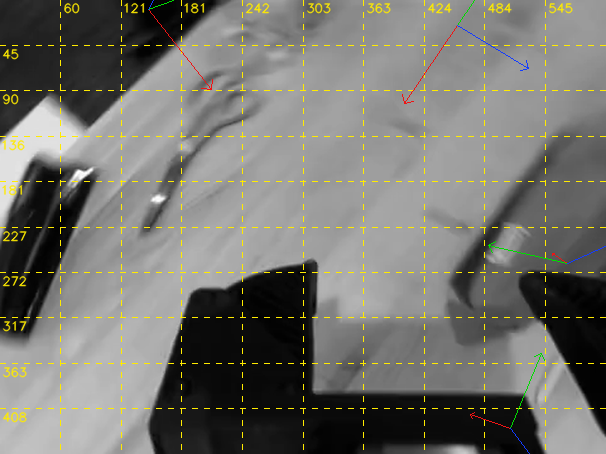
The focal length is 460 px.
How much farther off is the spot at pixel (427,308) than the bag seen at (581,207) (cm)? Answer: 6.0 cm
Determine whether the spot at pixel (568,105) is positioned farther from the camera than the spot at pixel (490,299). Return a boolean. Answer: true
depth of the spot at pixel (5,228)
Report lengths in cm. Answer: 46.1 cm
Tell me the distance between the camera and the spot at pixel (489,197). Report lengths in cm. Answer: 44.9 cm
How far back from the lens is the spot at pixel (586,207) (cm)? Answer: 36.3 cm
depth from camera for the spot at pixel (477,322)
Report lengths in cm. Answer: 41.7 cm
